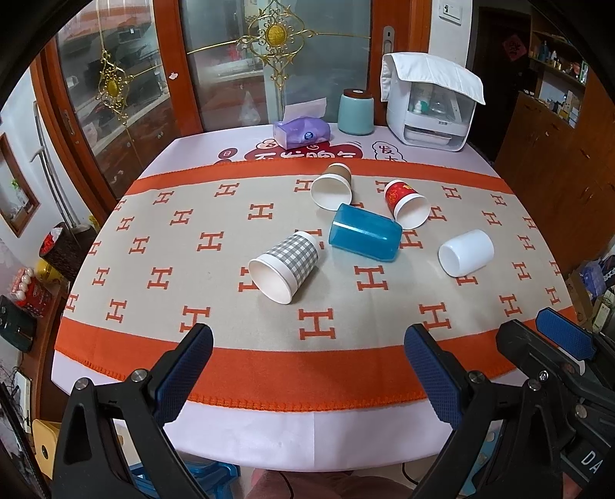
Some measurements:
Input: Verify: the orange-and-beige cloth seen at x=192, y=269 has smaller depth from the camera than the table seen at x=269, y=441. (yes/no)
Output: no
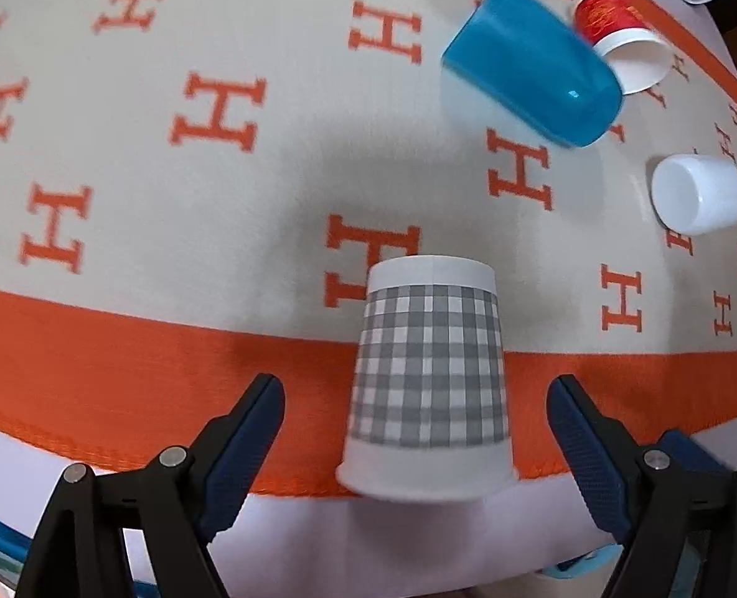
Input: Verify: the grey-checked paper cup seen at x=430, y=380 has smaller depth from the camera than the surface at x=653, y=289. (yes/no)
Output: yes
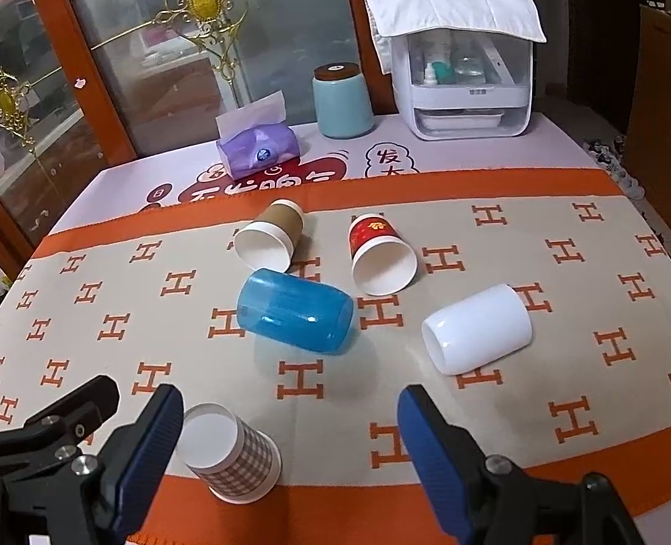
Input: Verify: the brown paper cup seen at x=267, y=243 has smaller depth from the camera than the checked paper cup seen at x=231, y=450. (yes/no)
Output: no
